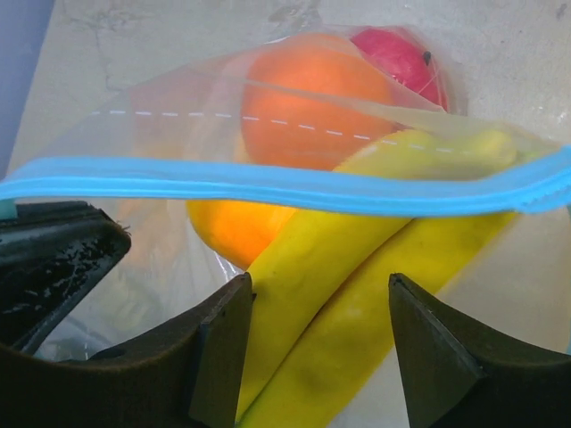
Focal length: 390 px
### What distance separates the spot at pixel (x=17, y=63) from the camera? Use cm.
The spot at pixel (x=17, y=63) sits about 44.9 centimeters away.

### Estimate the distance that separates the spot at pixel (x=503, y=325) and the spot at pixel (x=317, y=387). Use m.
Somewhere around 0.163 meters.

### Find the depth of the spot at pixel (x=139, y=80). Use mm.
384 millimeters or so.

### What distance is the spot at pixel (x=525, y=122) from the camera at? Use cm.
Close to 24.3 centimeters.

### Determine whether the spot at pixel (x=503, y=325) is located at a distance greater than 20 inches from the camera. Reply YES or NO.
NO

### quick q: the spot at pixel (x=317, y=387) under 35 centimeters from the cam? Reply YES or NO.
YES

